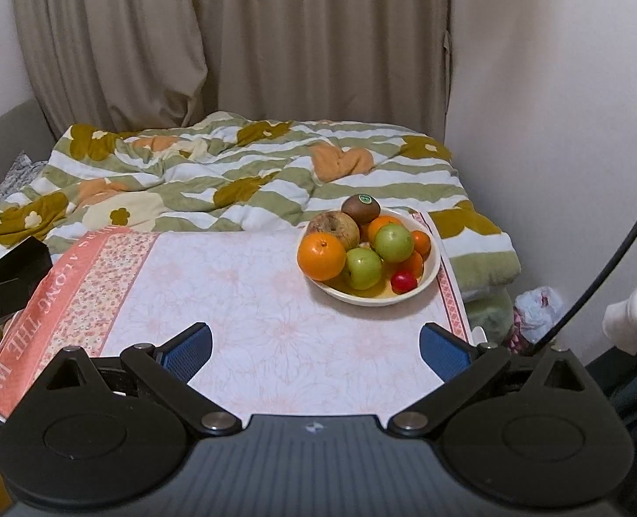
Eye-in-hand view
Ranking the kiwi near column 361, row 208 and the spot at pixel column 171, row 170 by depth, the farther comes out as the spot at pixel column 171, row 170.
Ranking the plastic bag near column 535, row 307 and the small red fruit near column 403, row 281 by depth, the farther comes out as the plastic bag.
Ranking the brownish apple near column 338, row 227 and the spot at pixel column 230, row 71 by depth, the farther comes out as the spot at pixel column 230, row 71.
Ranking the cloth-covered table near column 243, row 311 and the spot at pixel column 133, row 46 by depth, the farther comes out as the spot at pixel column 133, row 46.
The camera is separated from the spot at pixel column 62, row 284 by 0.430 metres.
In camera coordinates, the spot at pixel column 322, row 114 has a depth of 1.473 metres.
